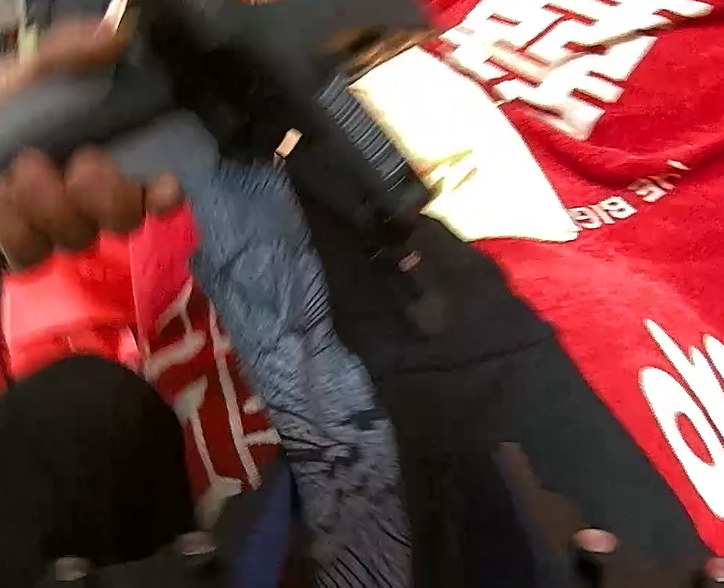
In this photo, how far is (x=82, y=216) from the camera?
0.431ft

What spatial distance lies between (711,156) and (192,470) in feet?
1.81

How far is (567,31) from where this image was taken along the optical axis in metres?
0.52

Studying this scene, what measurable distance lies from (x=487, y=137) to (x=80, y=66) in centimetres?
42.9

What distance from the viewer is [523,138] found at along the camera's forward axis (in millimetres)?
524

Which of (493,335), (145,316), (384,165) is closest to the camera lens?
(384,165)

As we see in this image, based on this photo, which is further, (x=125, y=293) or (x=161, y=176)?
(x=125, y=293)

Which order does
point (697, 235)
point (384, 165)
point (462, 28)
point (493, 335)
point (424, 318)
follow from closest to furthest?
point (384, 165) < point (424, 318) < point (493, 335) < point (697, 235) < point (462, 28)

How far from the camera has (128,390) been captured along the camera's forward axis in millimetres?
217

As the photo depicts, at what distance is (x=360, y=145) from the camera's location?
12.9 centimetres

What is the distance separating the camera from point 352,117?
0.417 feet

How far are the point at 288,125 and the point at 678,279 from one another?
43.1cm

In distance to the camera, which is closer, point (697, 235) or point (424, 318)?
point (424, 318)

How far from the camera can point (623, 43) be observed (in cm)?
45.7

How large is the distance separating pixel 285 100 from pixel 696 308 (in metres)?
0.43

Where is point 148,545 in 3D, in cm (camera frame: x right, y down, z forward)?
(-9.9, 11.0, 16.6)

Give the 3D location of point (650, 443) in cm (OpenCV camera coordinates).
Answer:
(17.1, 8.6, 21.9)

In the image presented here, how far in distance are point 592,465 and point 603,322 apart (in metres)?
0.15

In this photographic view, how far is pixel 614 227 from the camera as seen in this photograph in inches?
17.61

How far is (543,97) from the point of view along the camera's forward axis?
555 mm

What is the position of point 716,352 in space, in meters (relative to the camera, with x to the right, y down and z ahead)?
(0.317, 0.045, 0.314)

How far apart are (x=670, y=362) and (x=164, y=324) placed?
0.37m

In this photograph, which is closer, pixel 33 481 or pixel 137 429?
pixel 33 481
